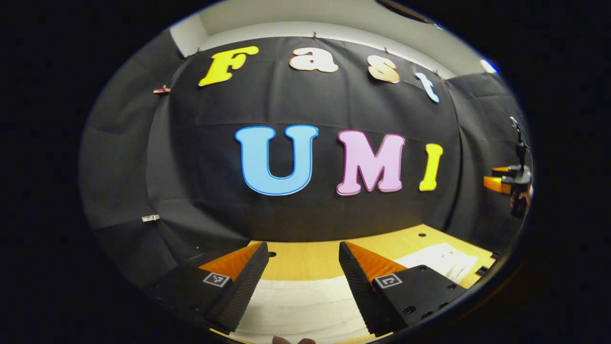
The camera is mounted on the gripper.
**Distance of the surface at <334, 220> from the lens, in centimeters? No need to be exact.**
About 65 cm

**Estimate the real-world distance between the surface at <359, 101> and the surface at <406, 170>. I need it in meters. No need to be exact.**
About 0.42 m

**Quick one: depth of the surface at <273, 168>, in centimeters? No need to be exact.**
About 57 cm

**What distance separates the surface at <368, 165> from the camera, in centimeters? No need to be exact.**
About 59 cm

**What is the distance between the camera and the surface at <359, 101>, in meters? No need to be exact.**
About 0.55 m

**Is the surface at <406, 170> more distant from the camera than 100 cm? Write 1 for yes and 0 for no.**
0

